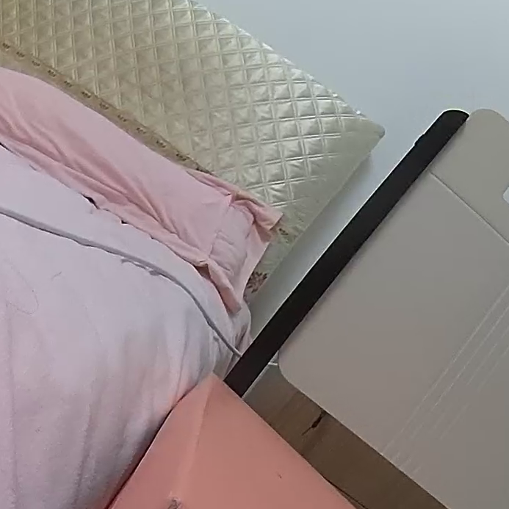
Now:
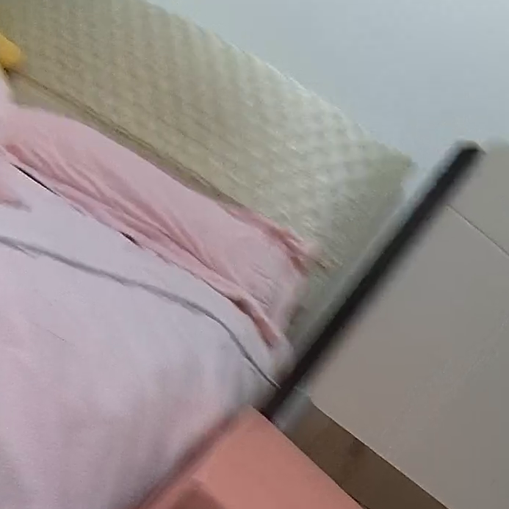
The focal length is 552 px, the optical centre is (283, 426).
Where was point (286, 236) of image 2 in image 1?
[250, 202]
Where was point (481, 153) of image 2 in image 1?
[466, 118]
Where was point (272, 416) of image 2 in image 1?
[236, 386]
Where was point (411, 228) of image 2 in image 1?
[392, 195]
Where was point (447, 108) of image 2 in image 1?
[421, 78]
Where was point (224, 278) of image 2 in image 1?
[186, 243]
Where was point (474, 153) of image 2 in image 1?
[460, 120]
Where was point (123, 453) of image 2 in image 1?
[84, 438]
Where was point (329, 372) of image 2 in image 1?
[301, 343]
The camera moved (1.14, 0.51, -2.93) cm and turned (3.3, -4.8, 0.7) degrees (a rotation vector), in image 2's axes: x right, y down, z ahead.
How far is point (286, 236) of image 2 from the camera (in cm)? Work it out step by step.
In image 1: (250, 202)
Lens distortion: too large to triangulate
Depth ≈ 112.1 cm
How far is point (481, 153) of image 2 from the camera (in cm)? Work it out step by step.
In image 1: (466, 118)
Lens distortion: too large to triangulate
Depth ≈ 46.7 cm
